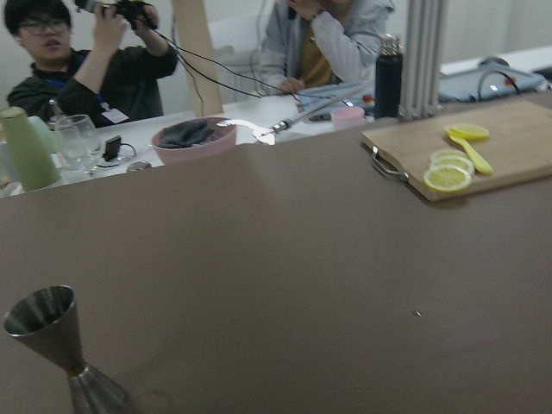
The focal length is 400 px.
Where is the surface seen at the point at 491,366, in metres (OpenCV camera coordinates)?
(0.173, 0.127, 0.322)

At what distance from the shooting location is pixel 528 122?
0.668 metres

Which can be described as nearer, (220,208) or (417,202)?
(417,202)

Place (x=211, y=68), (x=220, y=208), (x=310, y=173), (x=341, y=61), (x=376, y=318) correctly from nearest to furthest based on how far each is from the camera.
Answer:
1. (x=376, y=318)
2. (x=220, y=208)
3. (x=310, y=173)
4. (x=211, y=68)
5. (x=341, y=61)

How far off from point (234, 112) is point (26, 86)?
0.719 m

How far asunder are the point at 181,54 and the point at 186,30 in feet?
0.230

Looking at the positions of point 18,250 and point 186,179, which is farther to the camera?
point 186,179

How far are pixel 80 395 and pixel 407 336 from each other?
0.279 meters

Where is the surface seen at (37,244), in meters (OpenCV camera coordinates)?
(-0.341, 0.050, 0.572)

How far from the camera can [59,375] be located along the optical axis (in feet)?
1.221

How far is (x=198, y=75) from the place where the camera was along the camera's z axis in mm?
1239

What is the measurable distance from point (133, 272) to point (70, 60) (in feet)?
4.058

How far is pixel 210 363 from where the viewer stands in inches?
14.25

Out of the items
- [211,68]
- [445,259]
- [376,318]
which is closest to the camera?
[376,318]

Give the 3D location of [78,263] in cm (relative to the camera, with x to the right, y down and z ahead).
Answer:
(-25.6, 7.0, 52.0)

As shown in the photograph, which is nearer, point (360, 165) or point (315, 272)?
point (315, 272)

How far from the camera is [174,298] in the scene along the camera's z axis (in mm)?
439

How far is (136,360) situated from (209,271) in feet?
0.426

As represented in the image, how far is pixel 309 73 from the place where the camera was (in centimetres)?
155.0

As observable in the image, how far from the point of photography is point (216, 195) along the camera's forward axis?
62.7 cm

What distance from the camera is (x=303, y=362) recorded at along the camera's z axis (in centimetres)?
34.9

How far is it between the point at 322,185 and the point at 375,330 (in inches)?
11.19

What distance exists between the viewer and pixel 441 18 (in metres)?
0.675
